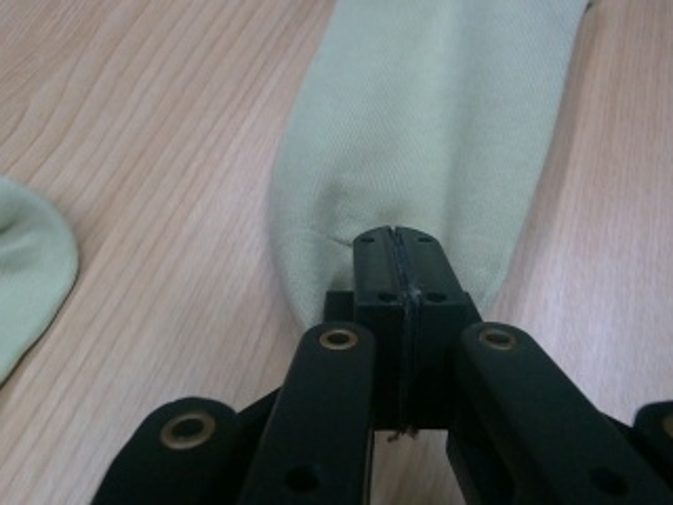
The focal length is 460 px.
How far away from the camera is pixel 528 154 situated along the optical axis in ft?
0.368

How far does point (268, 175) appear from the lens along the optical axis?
0.133 meters

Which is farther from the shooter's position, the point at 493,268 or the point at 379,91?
the point at 379,91

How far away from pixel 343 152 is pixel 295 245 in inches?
1.16

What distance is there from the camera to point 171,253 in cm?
12.5

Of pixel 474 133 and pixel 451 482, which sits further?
pixel 474 133

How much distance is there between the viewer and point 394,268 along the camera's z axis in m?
0.087

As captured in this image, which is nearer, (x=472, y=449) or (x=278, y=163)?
(x=472, y=449)

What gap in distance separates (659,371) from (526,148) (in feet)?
0.194

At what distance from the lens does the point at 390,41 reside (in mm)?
141

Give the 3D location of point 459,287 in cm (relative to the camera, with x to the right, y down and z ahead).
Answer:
(2.2, 0.6, 8.0)

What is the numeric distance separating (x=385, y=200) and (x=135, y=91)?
0.334ft

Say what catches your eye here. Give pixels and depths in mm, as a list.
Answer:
- sock [430, 137]: 118 mm

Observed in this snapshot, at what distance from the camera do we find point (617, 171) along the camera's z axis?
124 millimetres

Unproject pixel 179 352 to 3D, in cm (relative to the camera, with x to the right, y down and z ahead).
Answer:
(-3.8, 2.4, 11.2)

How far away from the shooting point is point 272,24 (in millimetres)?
166

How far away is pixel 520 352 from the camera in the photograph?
2.63 inches

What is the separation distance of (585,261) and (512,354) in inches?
2.36
